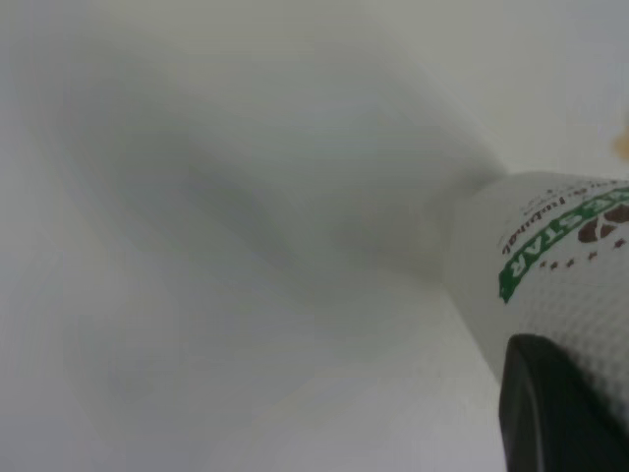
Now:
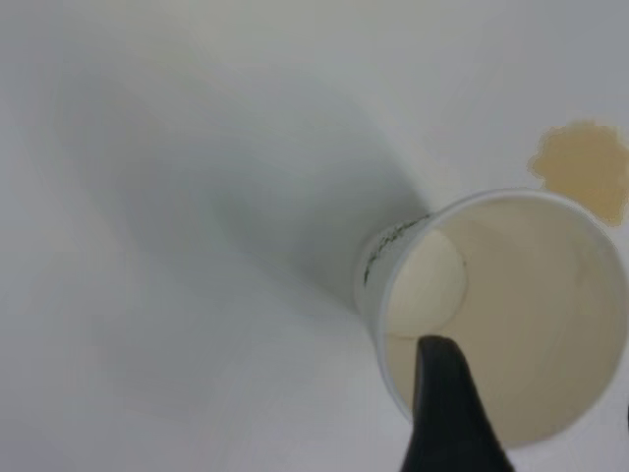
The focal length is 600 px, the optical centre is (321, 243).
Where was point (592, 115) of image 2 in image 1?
out of view
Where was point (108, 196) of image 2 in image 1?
[68, 191]
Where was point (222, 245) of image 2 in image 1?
[218, 252]
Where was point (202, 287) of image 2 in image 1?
[194, 306]
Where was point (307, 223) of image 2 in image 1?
[326, 223]
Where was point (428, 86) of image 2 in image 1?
[480, 43]
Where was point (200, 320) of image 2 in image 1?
[192, 348]
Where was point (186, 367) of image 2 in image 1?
[174, 408]
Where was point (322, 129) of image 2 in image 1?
[345, 101]
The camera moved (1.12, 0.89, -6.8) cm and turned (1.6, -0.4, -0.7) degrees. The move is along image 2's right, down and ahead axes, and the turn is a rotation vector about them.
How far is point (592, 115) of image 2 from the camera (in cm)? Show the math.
Same point in image 1: out of view, so can't triangulate
Depth ≈ 33.1 cm
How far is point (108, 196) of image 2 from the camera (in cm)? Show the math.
Same point in image 1: (68, 191)
Lens distortion: small
Corrected for the turn = (68, 191) rotated by (-1.6, 0.4, 0.7) degrees = (74, 205)
Shift in x = 74 − 108 = -34 px
Pixels from centre = 74 − 321 = -247 px
Depth = (focal length × move right − pixels from centre × move ahead) ÷ shift = (600 × 1.12 − (-247) × (-6.8)) ÷ (-34) = (672 − 1679.6) ÷ (-34) = -1007.6 ÷ (-34) = 29.6 cm
